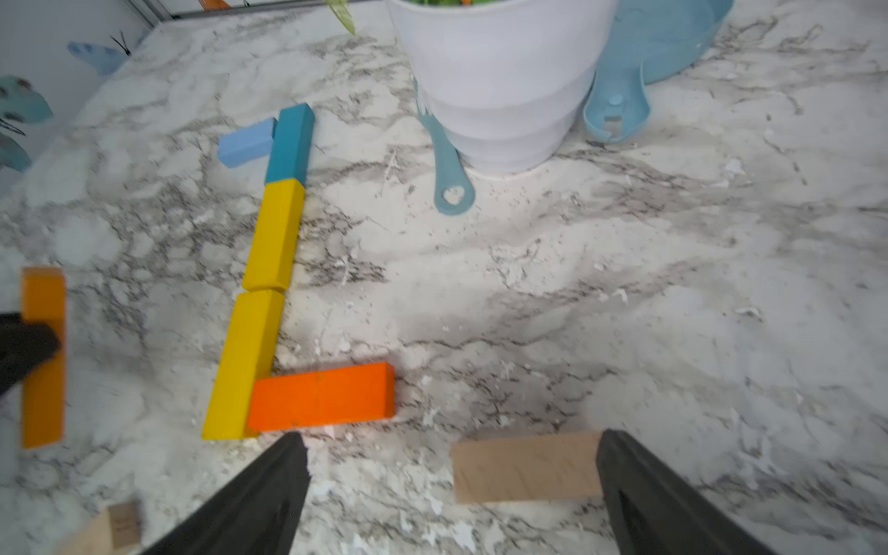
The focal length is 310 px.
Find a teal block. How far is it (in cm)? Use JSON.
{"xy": [288, 164], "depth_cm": 27.1}
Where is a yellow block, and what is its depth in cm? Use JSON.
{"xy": [248, 351], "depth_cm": 20.6}
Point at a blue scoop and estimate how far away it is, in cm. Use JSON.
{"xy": [661, 31], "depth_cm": 25.2}
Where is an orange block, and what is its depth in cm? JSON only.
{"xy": [340, 396], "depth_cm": 18.0}
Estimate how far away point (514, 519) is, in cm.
15.4
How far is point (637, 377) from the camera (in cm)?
16.6
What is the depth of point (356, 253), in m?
0.24
